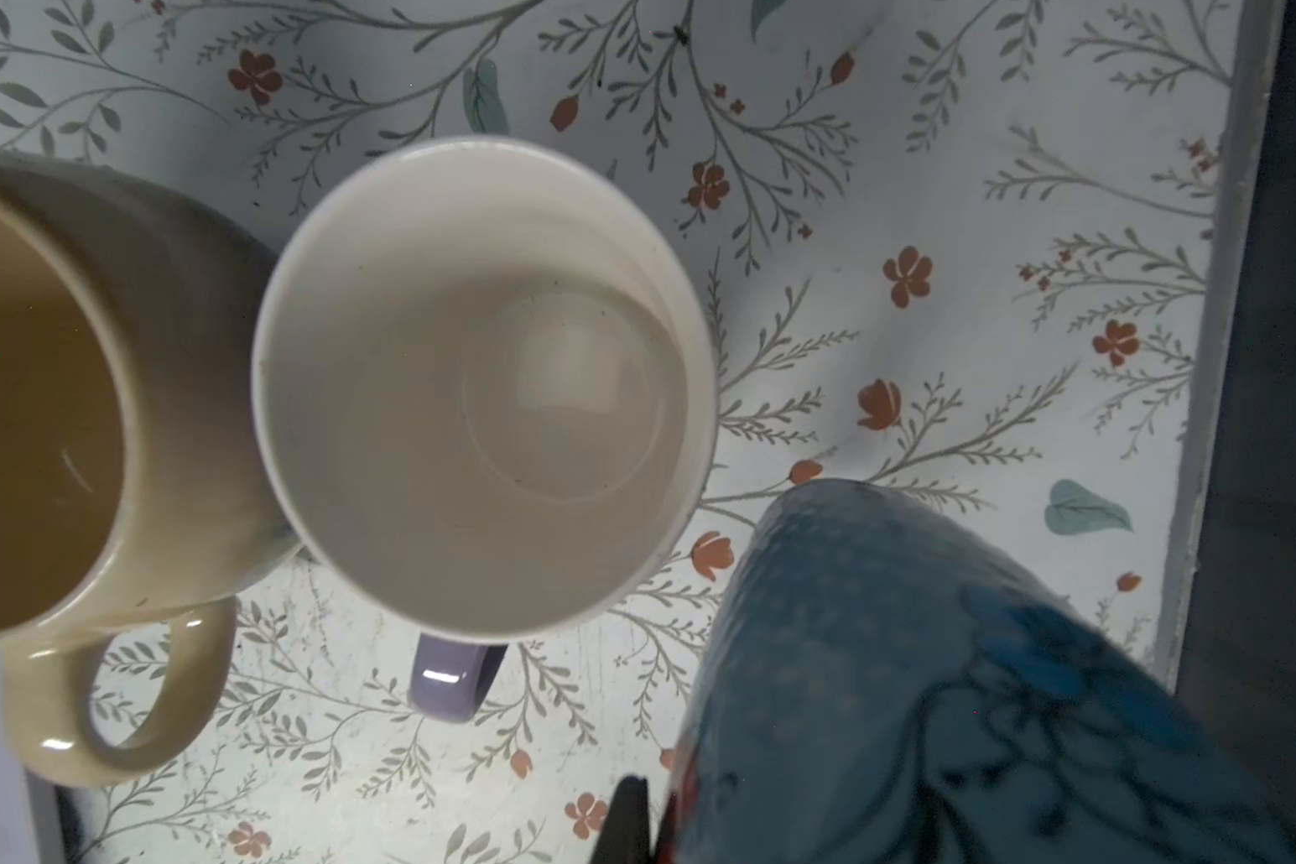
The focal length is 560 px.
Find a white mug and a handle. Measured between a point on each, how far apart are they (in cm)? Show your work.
White mug: pixel (487, 399), depth ≈ 18.9 cm
Handle: pixel (57, 741), depth ≈ 12.4 cm
Offset in the image plane ≈ 10.9 cm
Depth offset = 18.9 − 12.4 = 6.5 cm
Straight-line distance = √(offset in the image plane² + depth offset²) = √(10.9² + 6.5²) = 12.7 cm
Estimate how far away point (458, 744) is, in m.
0.21
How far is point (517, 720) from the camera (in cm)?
20.6
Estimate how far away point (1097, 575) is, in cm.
20.0
